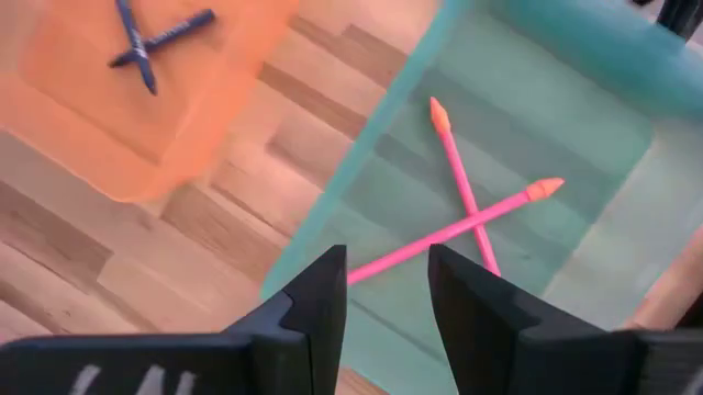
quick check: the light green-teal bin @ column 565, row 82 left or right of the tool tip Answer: Easy: right.
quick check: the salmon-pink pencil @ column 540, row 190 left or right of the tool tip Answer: Easy: right.
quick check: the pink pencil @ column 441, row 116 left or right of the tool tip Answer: Easy: right.
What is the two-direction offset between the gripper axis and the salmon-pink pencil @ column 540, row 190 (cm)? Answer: The gripper should go 11.7 cm to the right and 2.7 cm down.
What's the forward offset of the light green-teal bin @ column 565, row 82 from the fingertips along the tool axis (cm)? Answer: Close to 17.5 cm.
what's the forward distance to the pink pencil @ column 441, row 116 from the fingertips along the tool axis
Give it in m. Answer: 0.162 m from the fingertips.
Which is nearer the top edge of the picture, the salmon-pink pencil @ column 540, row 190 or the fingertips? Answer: The salmon-pink pencil @ column 540, row 190 is closer to the top edge than the fingertips.
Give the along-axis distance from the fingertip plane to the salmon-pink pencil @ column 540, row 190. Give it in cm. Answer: About 14.1 cm along the axis.
